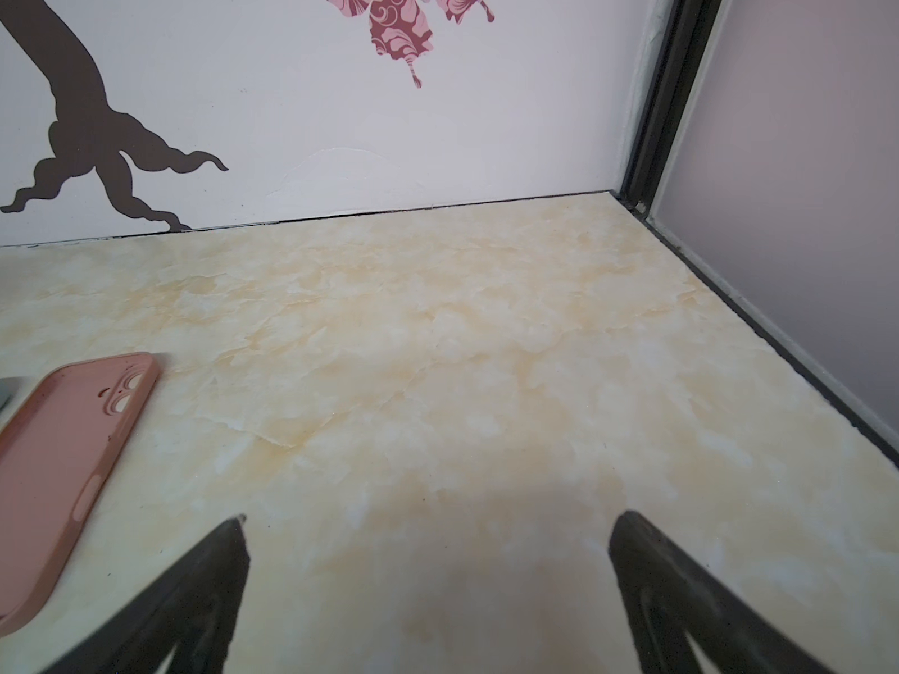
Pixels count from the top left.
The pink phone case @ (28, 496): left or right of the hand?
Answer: Pretty sure it's left.
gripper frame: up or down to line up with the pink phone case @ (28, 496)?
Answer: It's down in the gripper's frame.
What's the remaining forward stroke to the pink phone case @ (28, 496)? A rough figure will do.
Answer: I'd say 8cm.
